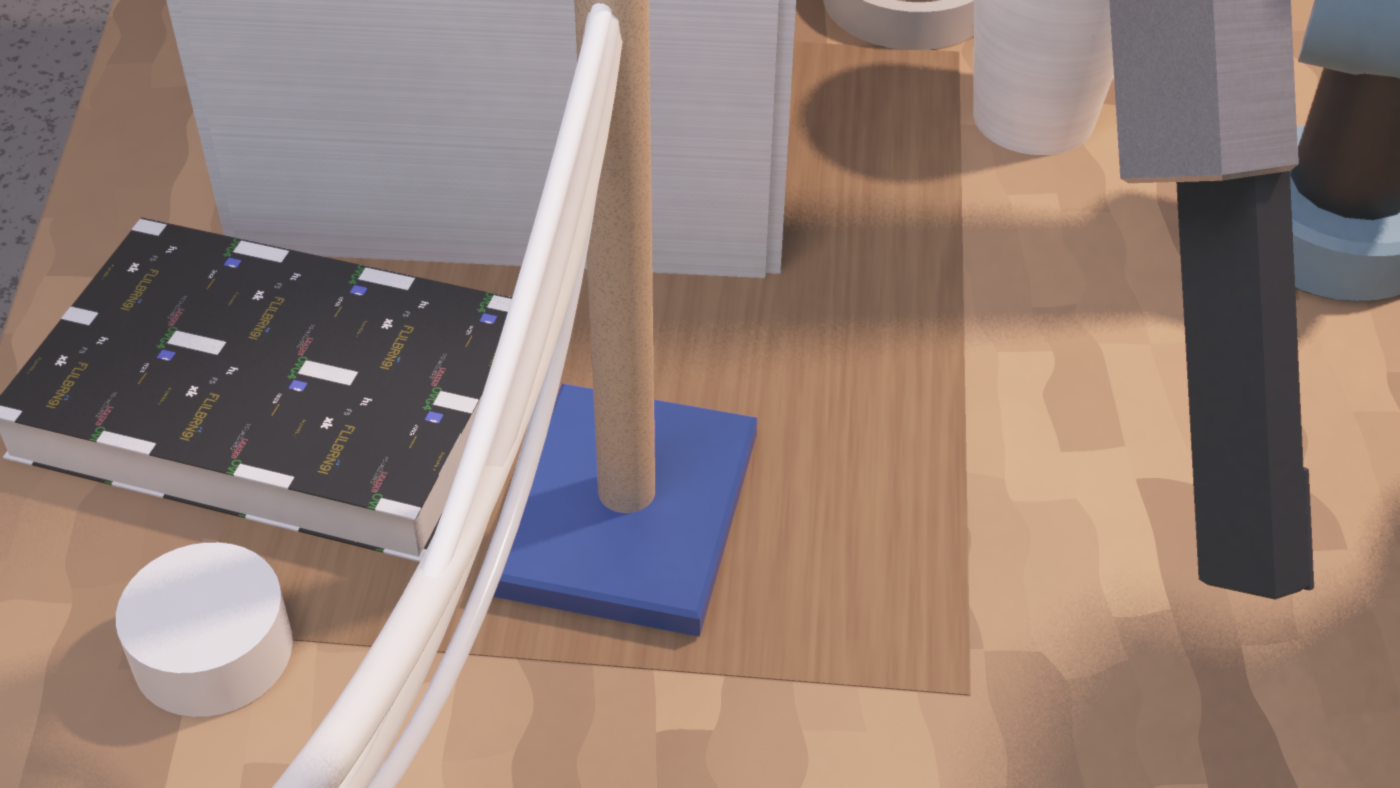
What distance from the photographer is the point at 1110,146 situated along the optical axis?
2.895 ft

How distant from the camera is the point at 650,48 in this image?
724mm

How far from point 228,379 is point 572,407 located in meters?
0.14

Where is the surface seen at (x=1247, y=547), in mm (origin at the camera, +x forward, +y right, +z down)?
(315, 98, 27)

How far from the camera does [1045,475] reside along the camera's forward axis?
28.78 inches

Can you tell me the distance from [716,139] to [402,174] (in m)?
0.14

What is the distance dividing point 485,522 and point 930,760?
0.24m

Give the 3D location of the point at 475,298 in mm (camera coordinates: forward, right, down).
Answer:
(761, -97, -41)

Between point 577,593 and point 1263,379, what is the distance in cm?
39.8

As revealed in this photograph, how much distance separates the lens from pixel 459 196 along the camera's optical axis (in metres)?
0.79

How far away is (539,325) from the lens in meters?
0.51

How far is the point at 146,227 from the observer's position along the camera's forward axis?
791mm

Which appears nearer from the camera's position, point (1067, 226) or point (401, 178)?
point (401, 178)

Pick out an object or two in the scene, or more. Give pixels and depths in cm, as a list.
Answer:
- book (262,386): 72.3 cm

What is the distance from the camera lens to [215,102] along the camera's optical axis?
758mm

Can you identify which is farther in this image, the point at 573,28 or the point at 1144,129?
the point at 573,28

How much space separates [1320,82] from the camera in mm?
774

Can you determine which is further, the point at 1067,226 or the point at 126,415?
the point at 1067,226
